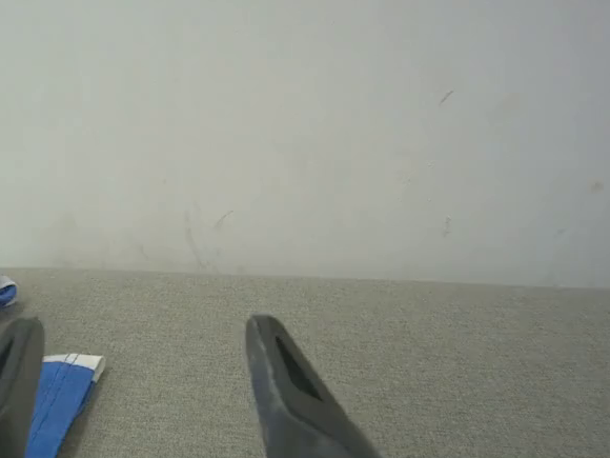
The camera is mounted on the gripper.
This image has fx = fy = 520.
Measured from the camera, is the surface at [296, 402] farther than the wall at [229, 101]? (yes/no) no
